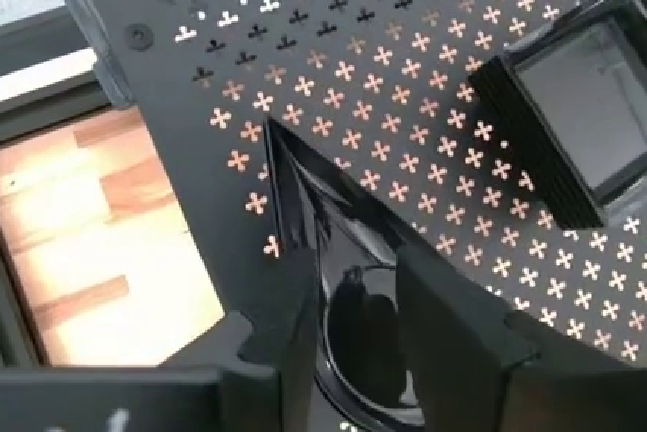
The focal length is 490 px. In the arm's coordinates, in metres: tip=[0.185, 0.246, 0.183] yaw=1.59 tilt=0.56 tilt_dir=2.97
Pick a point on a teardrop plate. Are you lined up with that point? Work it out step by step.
Teardrop plate: pixel (315, 213)
Going straight down, the gripper lands at: (324, 278)
Offset right in the picture: about -0.005 m
Offset up in the picture: about 0.020 m
Picture right, in the arm's axes = (cos(yaw), sin(yaw)) = (cos(1.59), sin(1.59)) = (-0.019, 1.000)
Picture up, in the arm's axes = (-sin(yaw), cos(yaw)) = (-1.000, -0.019)
Move = offset right * picture right + offset up * picture up = -0.005 * (-0.019, 1.000) + 0.020 * (-1.000, -0.019) = (-0.020, -0.005) m
Target = tip + move = (0.185, 0.246) + (-0.020, -0.005) = (0.165, 0.241) m
Length of the move = sqrt((-0.020)^2 + (-0.005)^2) = 0.021 m
Lined up (within 0.02 m)? 0.021 >= 0.02, so no
